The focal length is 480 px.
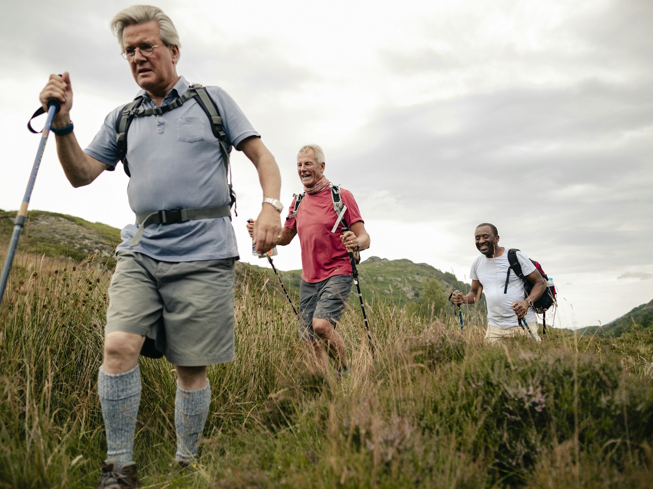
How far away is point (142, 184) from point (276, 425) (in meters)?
1.78

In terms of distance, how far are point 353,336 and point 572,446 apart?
4.51 m

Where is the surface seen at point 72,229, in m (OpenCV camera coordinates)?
(-21.57, -1.25, 40.05)

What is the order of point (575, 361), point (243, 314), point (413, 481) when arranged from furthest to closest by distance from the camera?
point (243, 314) > point (575, 361) > point (413, 481)

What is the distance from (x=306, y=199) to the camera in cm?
552

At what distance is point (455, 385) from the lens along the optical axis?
9.49 ft

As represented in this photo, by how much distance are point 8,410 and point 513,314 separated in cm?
583

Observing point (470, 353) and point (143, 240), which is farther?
point (470, 353)

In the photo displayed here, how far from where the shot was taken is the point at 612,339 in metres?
10.3

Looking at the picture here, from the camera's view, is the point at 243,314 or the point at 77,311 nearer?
the point at 77,311

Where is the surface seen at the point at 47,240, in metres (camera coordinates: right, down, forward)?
(-18.98, -0.25, 31.96)

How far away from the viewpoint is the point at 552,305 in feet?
21.7

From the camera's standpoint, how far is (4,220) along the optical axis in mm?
39758

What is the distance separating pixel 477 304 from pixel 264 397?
4.62 meters

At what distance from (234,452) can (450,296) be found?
4.91m

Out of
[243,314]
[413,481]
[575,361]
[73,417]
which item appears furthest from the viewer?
[243,314]

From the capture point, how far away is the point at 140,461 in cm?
317

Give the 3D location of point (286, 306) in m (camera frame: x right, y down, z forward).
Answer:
(-0.52, 0.81, 6.23)

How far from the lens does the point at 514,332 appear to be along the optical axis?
19.5ft

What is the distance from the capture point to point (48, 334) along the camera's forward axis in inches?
139

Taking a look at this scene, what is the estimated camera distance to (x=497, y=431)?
2.47 m

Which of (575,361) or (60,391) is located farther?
(60,391)

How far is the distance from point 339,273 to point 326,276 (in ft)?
0.49
